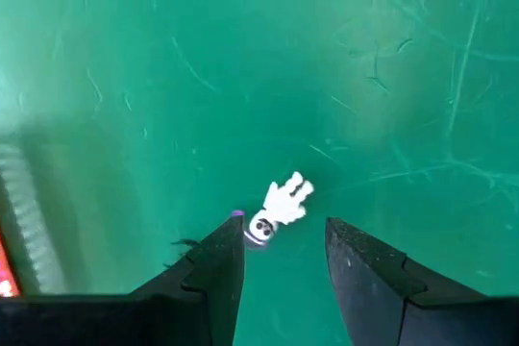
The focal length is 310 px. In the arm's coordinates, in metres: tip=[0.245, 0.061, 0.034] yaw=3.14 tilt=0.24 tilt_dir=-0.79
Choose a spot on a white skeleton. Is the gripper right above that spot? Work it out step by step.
White skeleton: at (284, 210)
Going straight down, the gripper lands at: (292, 204)
Gap right in the image: about -0.004 m
Gap up in the image: about -0.003 m
Image right, in the arm's axes = (cos(yaw), sin(yaw)) = (cos(3.14), sin(3.14)) = (-1.000, 0.002)
Image up, in the arm's axes = (-sin(yaw), cos(yaw)) = (-0.002, -1.000)
Move = gap right * image right + gap up * image up = -0.004 * (-1.000, 0.002) + (-0.003) * (-0.002, -1.000) = (0.004, 0.003) m
New position = tip + move = (0.245, 0.061) + (0.004, 0.003) = (0.249, 0.064) m
Length of the move = sqrt(0.004^2 + 0.003^2) = 0.005 m
Lined up (within 0.02 m)? 0.005 < 0.02, so yes
